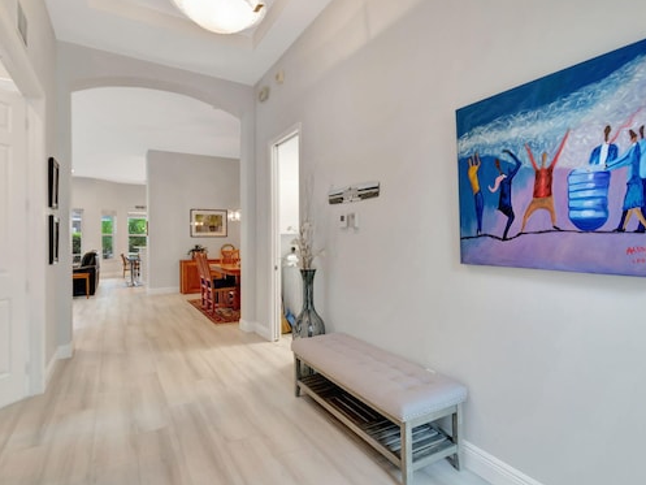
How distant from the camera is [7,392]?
284 centimetres

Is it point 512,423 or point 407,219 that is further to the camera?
point 407,219

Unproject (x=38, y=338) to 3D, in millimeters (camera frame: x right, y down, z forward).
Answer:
(-2306, 786, 3062)

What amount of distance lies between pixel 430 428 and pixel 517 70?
6.42ft

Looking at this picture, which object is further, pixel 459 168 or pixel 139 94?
pixel 139 94

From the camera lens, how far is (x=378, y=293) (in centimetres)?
257

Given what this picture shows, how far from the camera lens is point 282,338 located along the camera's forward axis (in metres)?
4.42

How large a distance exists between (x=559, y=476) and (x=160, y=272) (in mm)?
8264

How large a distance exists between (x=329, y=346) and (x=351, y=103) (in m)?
1.90

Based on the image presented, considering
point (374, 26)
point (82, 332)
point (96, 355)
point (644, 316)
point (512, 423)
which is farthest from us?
point (82, 332)

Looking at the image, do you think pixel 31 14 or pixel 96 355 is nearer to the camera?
pixel 31 14

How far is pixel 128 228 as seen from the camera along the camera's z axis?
12494 mm

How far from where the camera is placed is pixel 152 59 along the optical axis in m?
4.16

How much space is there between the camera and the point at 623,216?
1.23 meters

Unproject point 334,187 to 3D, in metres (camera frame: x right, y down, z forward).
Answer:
(0.11, -0.48, 3.11)

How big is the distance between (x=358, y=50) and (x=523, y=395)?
102 inches

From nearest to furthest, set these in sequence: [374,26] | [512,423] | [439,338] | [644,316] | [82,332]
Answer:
[644,316]
[512,423]
[439,338]
[374,26]
[82,332]

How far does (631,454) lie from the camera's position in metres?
1.26

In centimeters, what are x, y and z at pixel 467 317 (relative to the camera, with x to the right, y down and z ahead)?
(79, 41, 189)

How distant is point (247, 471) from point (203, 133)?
629cm

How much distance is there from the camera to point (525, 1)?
1590 mm

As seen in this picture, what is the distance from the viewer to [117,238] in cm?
1230

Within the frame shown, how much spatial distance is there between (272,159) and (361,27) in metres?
1.94
